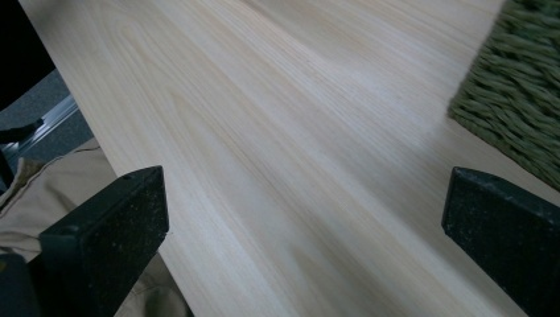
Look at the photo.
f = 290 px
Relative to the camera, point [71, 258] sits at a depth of 2.2 in.
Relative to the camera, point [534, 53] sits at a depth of 3.8 in.
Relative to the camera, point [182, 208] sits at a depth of 7.1 in.
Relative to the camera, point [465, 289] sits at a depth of 5.2 in.
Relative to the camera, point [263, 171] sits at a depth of 6.9 in.
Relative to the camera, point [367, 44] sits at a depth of 7.4 in.
